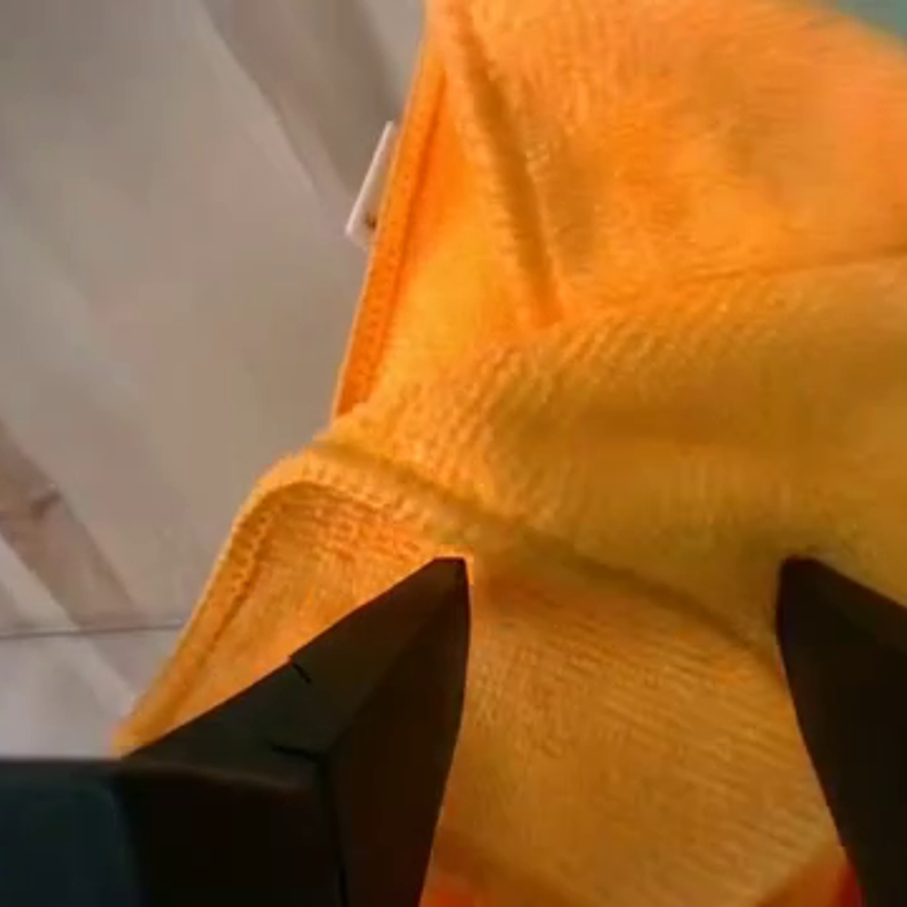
Q: How close are the fingertips to the towel @ (787, 316), distance-wise?
(1) 42 mm (2) 22 mm
A: (1) 42 mm
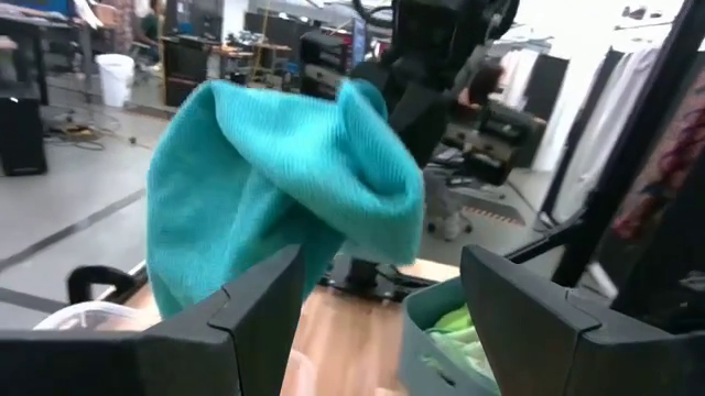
Q: How close are the fingertips to the light blue towel @ (282, 169), distance-wise?
(1) 34 mm (2) 60 mm
A: (2) 60 mm
